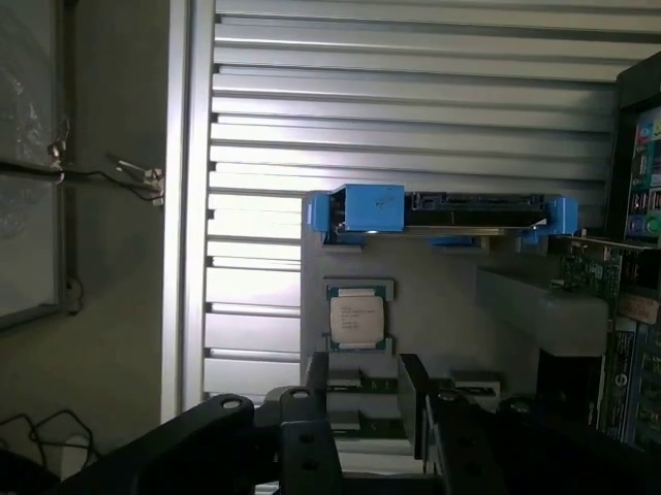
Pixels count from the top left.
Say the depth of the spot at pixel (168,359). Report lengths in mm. 348 millimetres
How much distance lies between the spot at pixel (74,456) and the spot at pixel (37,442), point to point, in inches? 5 inches
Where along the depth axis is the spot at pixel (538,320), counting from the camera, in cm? 21 centimetres
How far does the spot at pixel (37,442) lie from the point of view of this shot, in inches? 47 inches
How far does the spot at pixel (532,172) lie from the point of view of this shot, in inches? 13 inches
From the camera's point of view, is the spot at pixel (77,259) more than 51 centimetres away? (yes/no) yes
